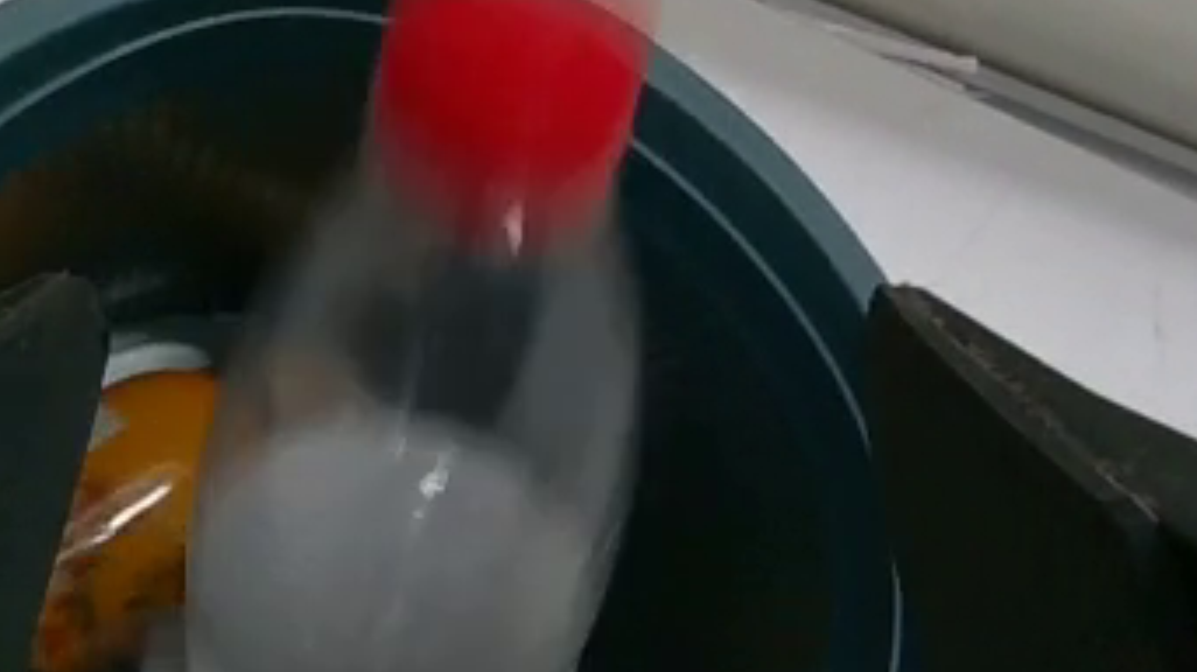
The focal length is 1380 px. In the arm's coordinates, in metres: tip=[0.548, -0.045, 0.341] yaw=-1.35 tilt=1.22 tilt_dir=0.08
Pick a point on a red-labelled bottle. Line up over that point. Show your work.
Red-labelled bottle: pixel (421, 456)
Going straight down, the gripper lands at: (348, 381)
Gap right in the picture ≈ 0.010 m
Gap up in the picture ≈ -0.010 m
Picture right, in the arm's axes = (cos(yaw), sin(yaw)) = (cos(-1.35), sin(-1.35)) = (0.219, -0.976)
Picture up, in the arm's axes = (-sin(yaw), cos(yaw)) = (0.976, 0.219)
Move = gap right · picture right + gap up · picture up = 0.010 · (0.219, -0.976) + (-0.010) · (0.976, 0.219) = (-0.008, -0.012) m
New position = tip + move = (0.548, -0.045) + (-0.008, -0.012) = (0.540, -0.057) m
Length of the move = √((-0.008)² + (-0.012)²) = 0.014 m
Lined up to begin with (within 0.02 m)? 0.014 < 0.02, so yes
